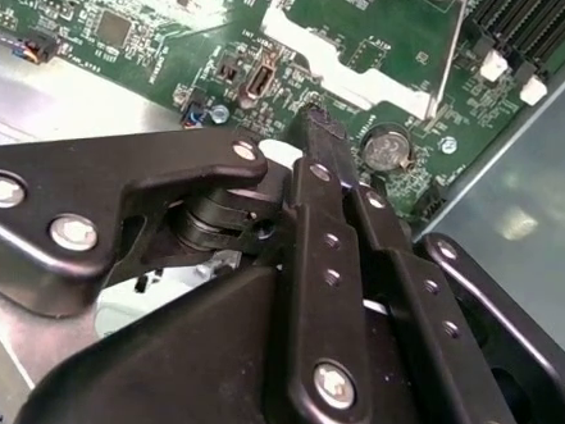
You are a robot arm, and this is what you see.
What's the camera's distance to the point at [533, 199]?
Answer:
193 millimetres or so.
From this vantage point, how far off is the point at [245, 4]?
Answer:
Its depth is about 185 millimetres.
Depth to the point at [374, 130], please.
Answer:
The depth is 216 millimetres.
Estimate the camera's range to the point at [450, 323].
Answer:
91 millimetres or so.
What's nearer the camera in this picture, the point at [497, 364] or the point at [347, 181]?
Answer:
The point at [497, 364] is closest.
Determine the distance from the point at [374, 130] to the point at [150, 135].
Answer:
About 132 millimetres.
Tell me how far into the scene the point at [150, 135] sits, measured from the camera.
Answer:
Roughly 104 millimetres from the viewpoint.
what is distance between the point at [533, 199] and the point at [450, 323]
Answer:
That's roughly 125 millimetres.
